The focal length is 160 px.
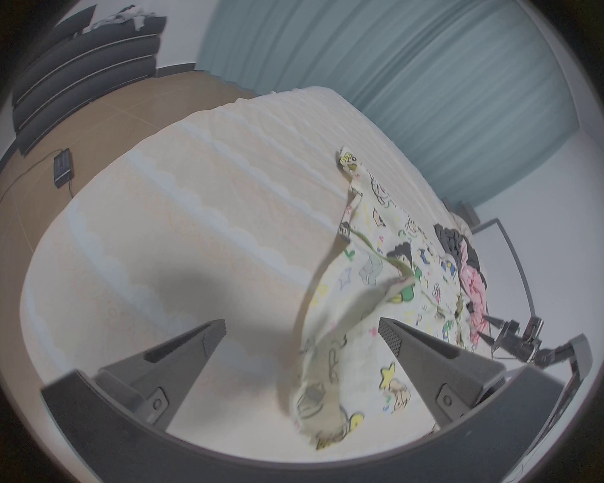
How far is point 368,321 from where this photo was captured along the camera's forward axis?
115 millimetres

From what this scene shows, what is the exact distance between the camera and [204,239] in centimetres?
11.0

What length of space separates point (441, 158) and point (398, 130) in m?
0.525

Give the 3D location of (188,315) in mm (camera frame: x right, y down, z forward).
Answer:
(-70, 46, 83)

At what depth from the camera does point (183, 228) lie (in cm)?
10.4

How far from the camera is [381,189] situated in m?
0.256

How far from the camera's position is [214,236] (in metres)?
0.115

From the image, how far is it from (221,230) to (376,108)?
1.534 meters

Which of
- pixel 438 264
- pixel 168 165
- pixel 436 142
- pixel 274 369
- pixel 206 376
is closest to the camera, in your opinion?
pixel 206 376

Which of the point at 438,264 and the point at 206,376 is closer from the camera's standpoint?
the point at 206,376

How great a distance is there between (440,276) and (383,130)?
137.3 centimetres

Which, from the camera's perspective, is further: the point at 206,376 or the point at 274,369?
the point at 274,369

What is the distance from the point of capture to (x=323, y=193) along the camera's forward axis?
8.33 inches

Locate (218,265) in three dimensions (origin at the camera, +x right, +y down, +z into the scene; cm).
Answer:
(-5.9, 1.7, 10.8)

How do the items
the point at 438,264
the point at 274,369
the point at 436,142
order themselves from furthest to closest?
the point at 436,142, the point at 438,264, the point at 274,369

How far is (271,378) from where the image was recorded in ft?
0.293

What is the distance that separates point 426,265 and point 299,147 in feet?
1.086

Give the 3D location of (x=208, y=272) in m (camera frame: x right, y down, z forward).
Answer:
(-0.064, 0.021, 0.102)

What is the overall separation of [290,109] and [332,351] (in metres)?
0.425

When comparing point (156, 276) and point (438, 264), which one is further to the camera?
point (438, 264)

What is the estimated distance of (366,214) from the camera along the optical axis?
0.215 metres

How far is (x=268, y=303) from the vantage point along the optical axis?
4.51 inches

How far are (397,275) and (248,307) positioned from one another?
0.613 ft
